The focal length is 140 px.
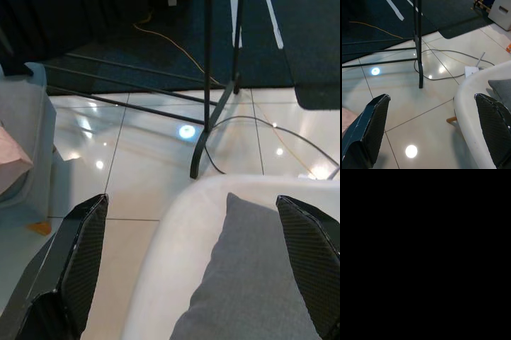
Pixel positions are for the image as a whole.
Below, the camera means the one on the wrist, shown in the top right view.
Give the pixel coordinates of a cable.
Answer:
[450,77]

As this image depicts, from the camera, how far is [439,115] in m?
0.89

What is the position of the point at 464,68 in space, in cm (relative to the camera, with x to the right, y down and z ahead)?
(29.5, -12.1, 111.5)

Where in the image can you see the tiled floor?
(397, 105)

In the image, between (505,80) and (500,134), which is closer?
(500,134)

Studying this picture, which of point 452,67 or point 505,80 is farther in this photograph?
point 452,67

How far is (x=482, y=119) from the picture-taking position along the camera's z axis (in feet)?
0.33

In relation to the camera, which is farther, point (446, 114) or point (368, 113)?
point (446, 114)

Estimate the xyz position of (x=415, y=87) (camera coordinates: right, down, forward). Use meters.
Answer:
(-0.080, 0.023, 1.002)

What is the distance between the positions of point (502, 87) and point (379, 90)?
764 millimetres

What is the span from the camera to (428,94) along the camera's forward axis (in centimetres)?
97.3

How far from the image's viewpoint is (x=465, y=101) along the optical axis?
0.47 m

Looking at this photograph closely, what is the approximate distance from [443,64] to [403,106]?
1.538ft

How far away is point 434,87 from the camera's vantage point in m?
1.01

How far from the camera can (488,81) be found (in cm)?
51.2

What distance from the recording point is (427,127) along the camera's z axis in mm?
848

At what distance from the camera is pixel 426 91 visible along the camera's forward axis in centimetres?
99.0

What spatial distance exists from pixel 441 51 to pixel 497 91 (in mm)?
819

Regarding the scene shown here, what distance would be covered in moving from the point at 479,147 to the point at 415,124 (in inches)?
20.38
